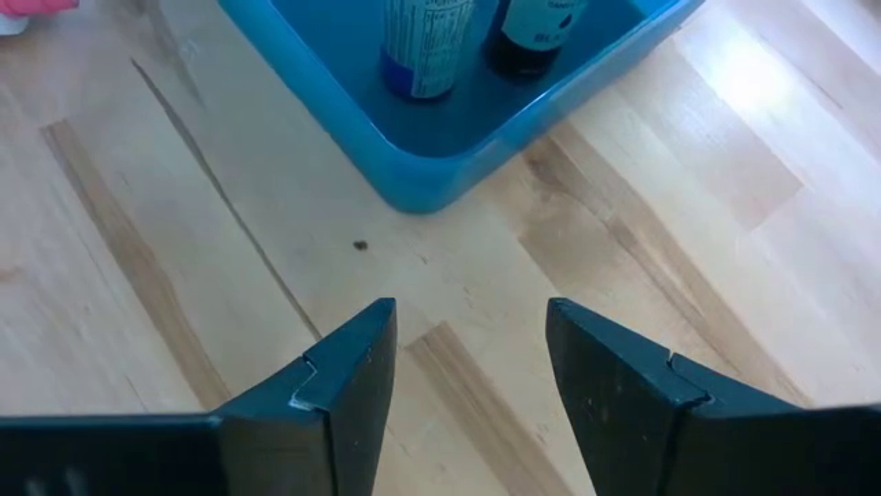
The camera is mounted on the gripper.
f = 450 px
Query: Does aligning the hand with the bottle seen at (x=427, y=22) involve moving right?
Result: no
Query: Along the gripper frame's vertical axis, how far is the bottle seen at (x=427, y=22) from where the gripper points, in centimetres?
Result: 7.4 cm up
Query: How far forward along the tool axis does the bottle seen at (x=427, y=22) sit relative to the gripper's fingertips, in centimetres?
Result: 7.2 cm
